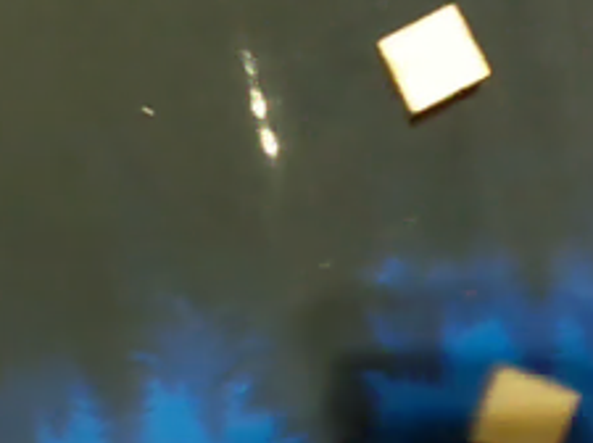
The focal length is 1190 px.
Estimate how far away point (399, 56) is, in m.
0.441
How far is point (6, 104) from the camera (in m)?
0.479
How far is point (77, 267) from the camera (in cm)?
47.9
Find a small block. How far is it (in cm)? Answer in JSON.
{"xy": [430, 54], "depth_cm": 44.1}
